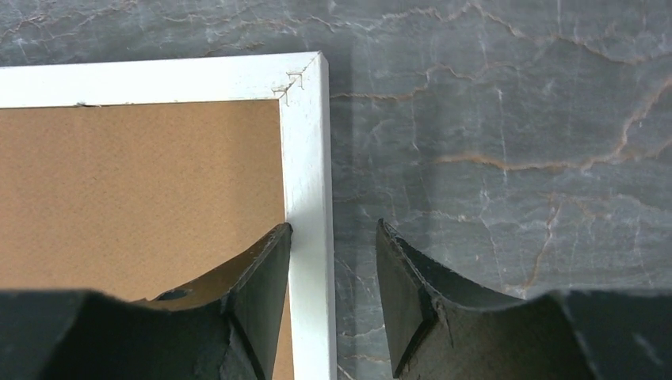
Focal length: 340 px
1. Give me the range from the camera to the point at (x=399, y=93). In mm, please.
158 millimetres
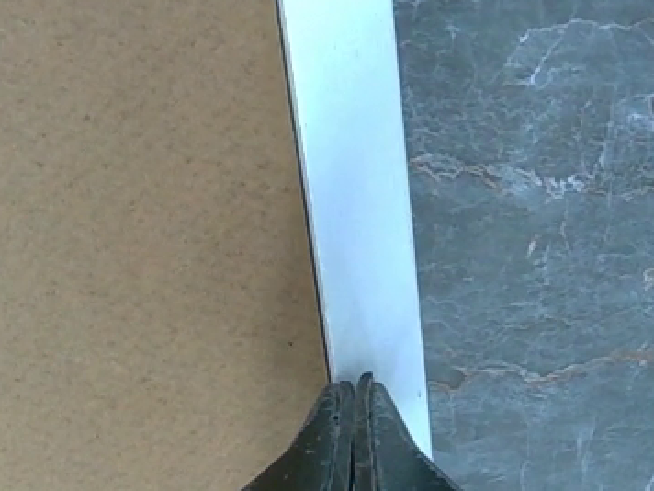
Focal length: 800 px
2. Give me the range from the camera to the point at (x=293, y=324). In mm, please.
156 millimetres
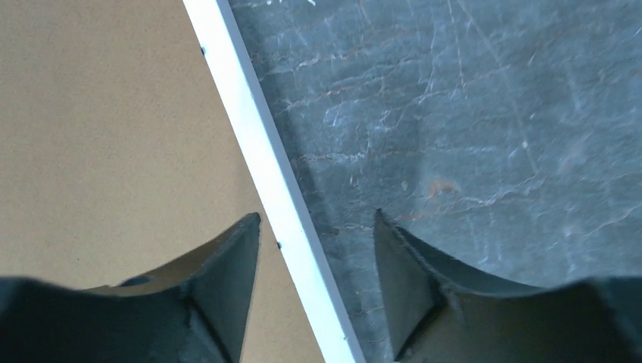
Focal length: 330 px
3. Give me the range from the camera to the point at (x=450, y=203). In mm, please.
202 millimetres
